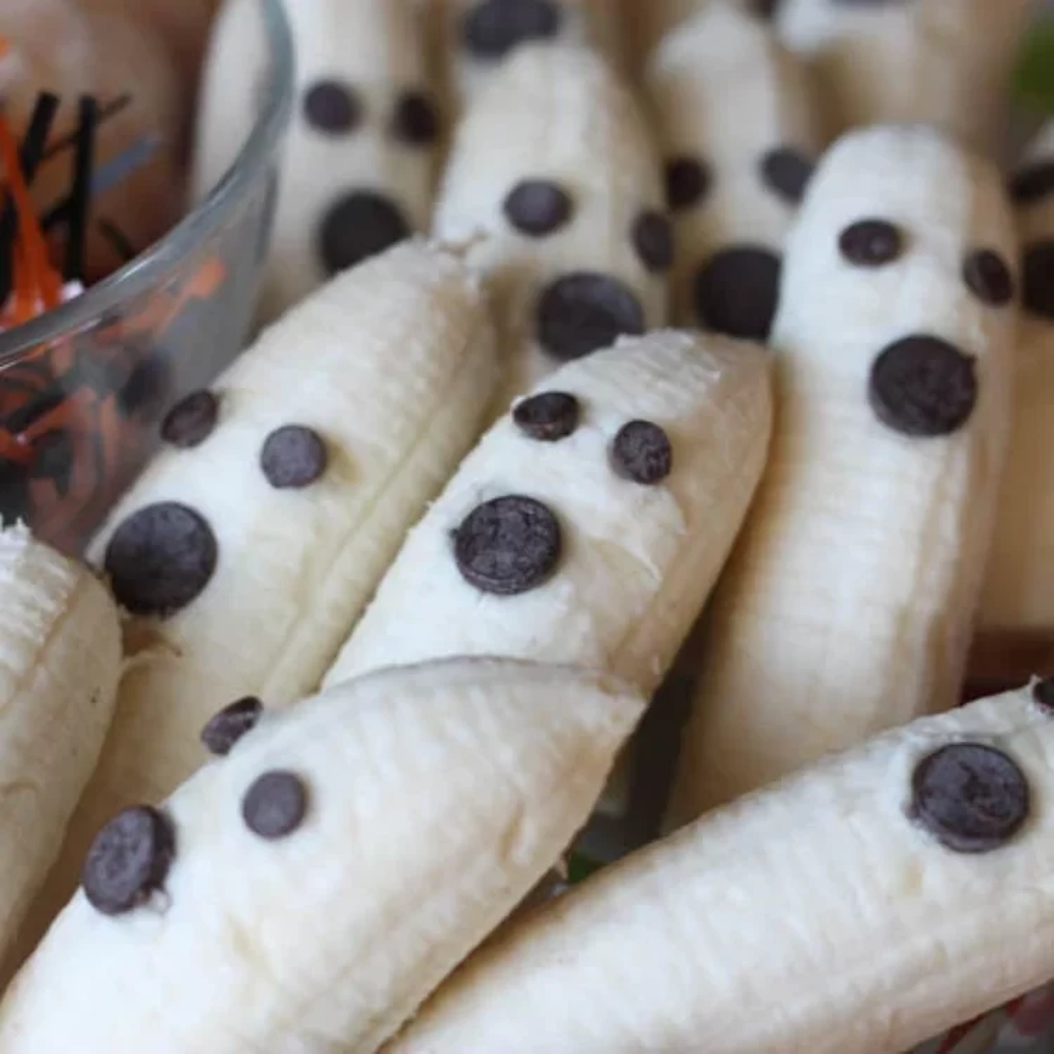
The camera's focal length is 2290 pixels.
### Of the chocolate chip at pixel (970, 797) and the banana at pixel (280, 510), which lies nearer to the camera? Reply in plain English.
The closer one is the chocolate chip.

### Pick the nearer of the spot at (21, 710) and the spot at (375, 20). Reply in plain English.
The nearer one is the spot at (21, 710).

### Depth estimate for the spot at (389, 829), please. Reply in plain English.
It's 0.204m away.

